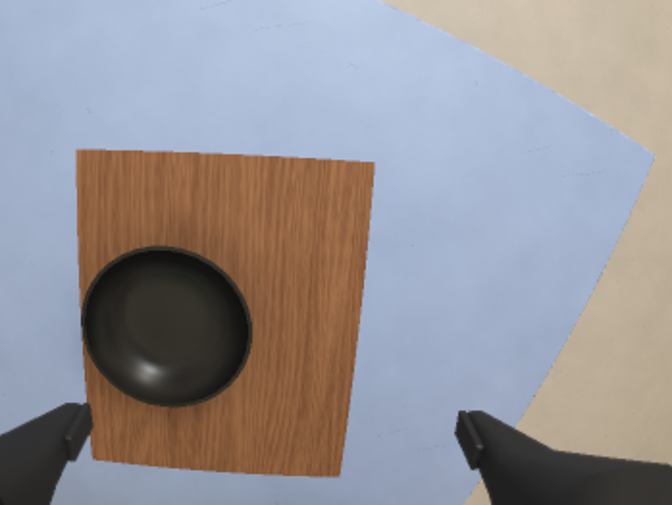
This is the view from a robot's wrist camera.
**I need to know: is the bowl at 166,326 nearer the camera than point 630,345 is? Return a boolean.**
True

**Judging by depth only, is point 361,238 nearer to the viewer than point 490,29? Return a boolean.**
True

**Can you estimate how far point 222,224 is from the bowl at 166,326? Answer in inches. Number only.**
3.5

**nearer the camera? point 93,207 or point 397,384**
point 93,207

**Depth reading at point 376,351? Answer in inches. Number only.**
17.7

